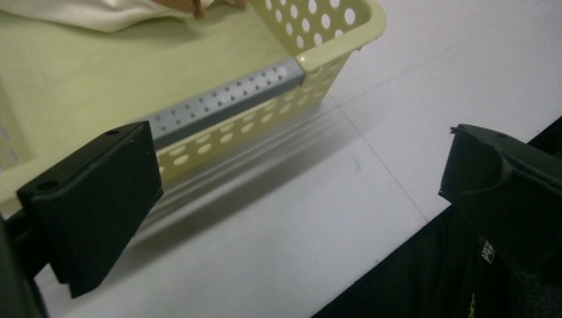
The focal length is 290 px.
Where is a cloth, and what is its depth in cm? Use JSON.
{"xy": [100, 13], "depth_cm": 20.8}
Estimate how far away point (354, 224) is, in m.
0.19
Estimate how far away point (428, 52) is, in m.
0.27
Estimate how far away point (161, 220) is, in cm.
17.3
